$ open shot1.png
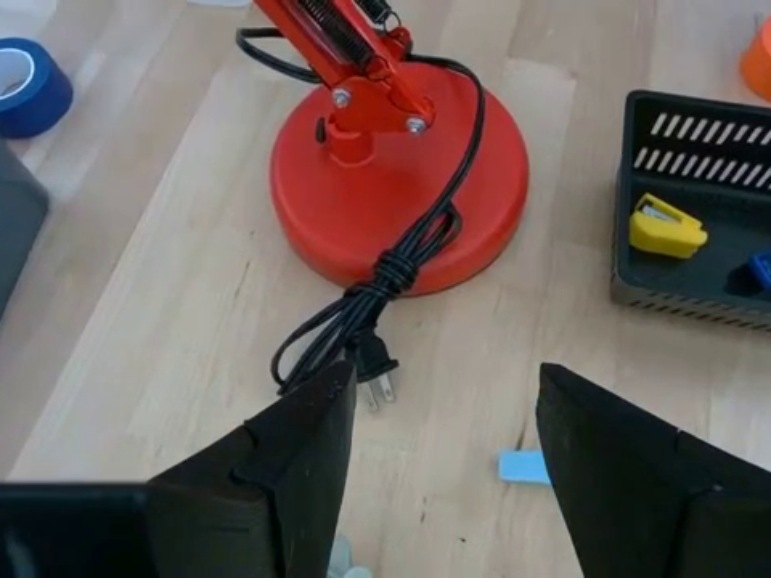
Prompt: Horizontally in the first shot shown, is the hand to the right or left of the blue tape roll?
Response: right

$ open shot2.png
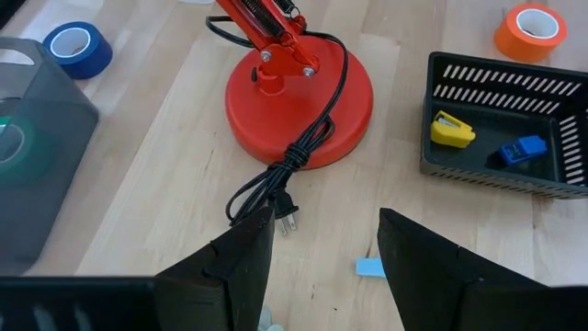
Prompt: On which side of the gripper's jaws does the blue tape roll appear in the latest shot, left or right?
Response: left

